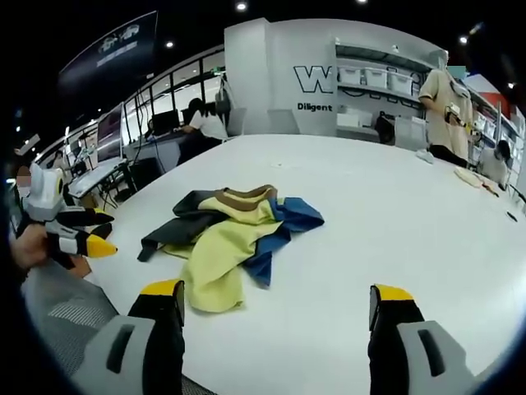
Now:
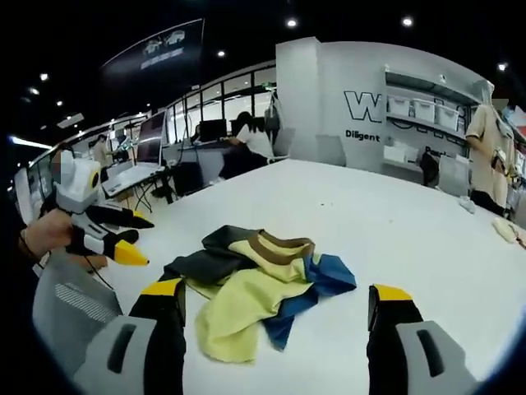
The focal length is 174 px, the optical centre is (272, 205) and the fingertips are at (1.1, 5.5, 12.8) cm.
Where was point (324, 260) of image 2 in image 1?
[288, 201]
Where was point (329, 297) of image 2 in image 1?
[300, 233]
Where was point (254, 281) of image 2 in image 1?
[226, 227]
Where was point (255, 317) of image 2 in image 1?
[234, 259]
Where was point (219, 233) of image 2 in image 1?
[188, 198]
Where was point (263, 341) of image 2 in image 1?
[247, 282]
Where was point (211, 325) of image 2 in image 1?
[194, 277]
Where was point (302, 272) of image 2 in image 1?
[270, 212]
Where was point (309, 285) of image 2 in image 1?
[279, 223]
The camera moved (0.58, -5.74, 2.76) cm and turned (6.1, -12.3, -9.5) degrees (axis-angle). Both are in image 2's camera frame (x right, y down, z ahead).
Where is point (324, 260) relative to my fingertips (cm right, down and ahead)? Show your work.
Match in image 1: (288, 201)
Lens distortion: too large to triangulate
Depth by eye ≈ 27.6 cm
Right of the camera ≈ 8.7 cm
Down from the camera ≈ 9.2 cm
Offset = (right, down, depth) − fingertips = (8.7, 9.2, 27.6) − (1.1, 5.5, 12.8) = (7.6, 3.7, 14.8) cm
Between the fingers? no
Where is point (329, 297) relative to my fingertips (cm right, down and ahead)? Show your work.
Match in image 1: (300, 233)
Lens distortion: too large to triangulate
Depth by eye ≈ 24.4 cm
Right of the camera ≈ 9.2 cm
Down from the camera ≈ 14.9 cm
Offset = (right, down, depth) − fingertips = (9.2, 14.9, 24.4) − (1.1, 5.5, 12.8) = (8.1, 9.4, 11.6) cm
Between the fingers? no
